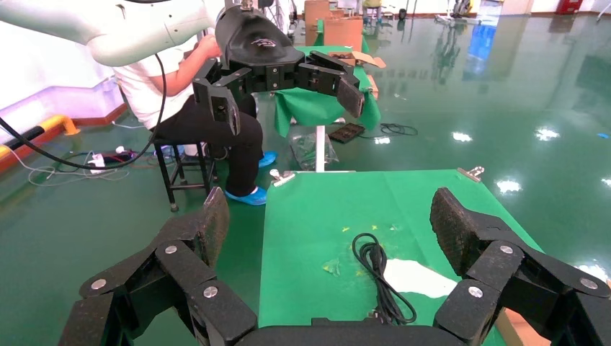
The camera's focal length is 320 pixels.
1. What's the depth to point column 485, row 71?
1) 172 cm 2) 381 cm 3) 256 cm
2) 381 cm
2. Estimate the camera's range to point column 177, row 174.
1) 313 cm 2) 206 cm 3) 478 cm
2) 206 cm
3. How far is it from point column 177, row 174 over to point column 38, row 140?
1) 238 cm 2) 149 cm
2) 149 cm
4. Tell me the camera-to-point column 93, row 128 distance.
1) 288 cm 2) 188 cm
1) 288 cm
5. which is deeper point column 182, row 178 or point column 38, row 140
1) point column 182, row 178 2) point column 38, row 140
2) point column 38, row 140
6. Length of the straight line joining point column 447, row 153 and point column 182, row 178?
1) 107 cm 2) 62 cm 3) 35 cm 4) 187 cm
4) 187 cm
